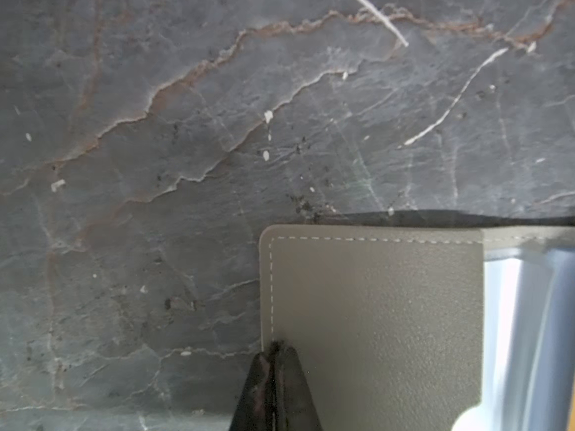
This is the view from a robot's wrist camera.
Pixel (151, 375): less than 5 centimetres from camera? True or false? False
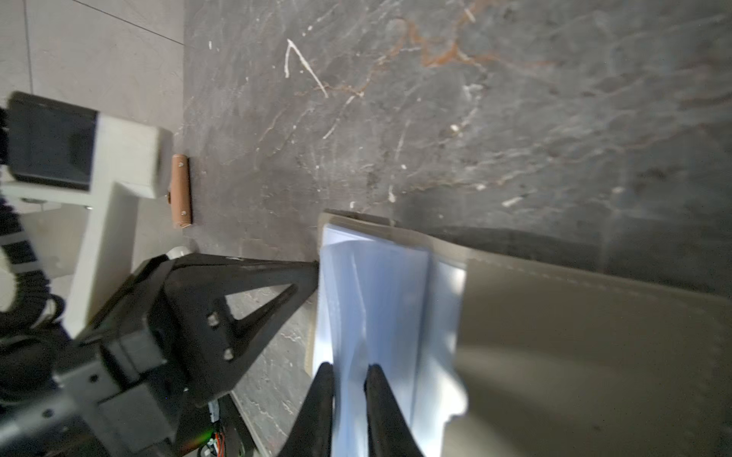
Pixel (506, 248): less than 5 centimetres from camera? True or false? False
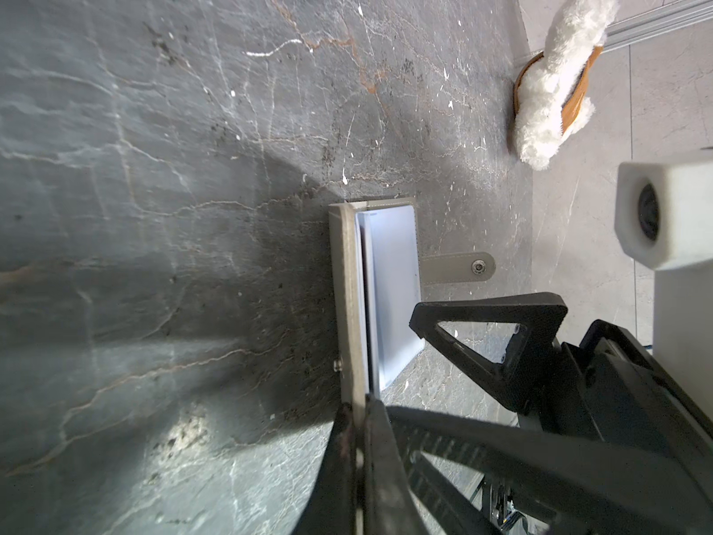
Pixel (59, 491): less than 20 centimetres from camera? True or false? True
